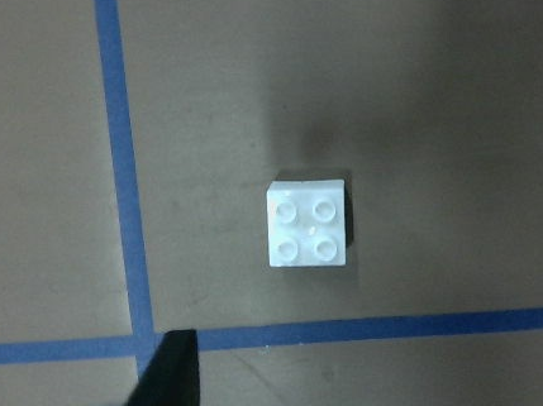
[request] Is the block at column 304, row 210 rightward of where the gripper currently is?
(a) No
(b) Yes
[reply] a
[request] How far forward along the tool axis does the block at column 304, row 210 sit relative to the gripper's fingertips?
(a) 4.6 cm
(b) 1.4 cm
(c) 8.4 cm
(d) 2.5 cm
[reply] c
